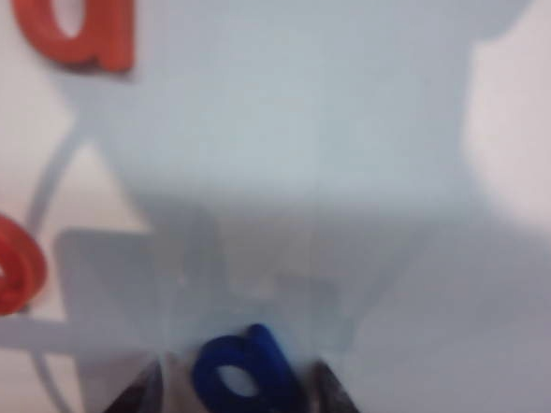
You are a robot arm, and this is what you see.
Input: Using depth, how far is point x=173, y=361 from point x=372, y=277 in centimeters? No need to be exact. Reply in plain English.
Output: A straight line from point x=173, y=361 to point x=372, y=277 would be 5 centimeters long.
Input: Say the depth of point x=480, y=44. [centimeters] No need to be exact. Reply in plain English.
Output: Point x=480, y=44 sits 7 centimeters from the camera.
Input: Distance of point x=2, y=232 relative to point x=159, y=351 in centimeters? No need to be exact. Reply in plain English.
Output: As the crow flies, point x=159, y=351 to point x=2, y=232 is 5 centimeters.
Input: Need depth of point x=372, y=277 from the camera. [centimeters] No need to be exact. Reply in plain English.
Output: The distance between the lens and point x=372, y=277 is 9 centimeters.
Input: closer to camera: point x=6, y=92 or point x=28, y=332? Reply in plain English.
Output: Looking at point x=6, y=92 and point x=28, y=332, what sits nearer the lens is point x=6, y=92.
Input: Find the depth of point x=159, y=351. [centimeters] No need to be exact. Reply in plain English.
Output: From the lens, point x=159, y=351 is about 11 centimeters away.
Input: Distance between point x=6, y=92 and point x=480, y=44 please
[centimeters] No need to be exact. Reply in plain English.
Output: Point x=6, y=92 and point x=480, y=44 are 9 centimeters apart.
